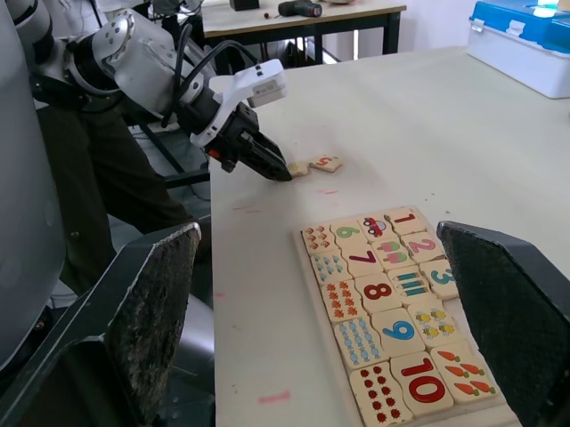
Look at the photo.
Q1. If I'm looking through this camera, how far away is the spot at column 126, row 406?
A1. 2.4in.

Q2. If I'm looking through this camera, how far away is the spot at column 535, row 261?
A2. 2.7in.

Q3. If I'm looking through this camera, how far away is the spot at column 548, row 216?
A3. 12.7in.

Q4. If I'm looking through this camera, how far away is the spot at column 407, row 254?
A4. 11.8in.

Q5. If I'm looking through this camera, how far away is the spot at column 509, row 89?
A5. 22.3in.

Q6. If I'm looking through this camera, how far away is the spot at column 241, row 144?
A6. 14.7in.

